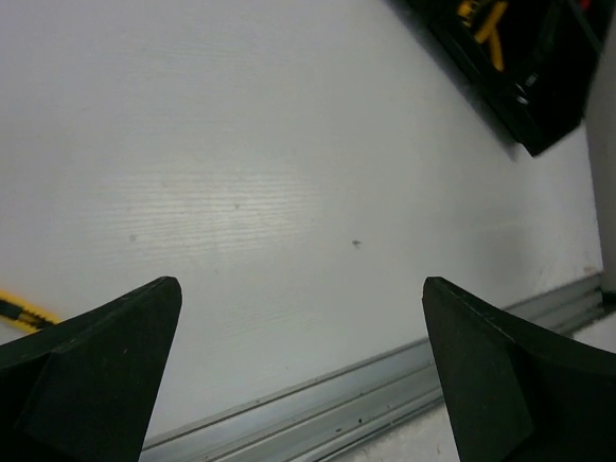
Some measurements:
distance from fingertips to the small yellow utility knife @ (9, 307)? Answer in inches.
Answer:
8.3 in from the fingertips.
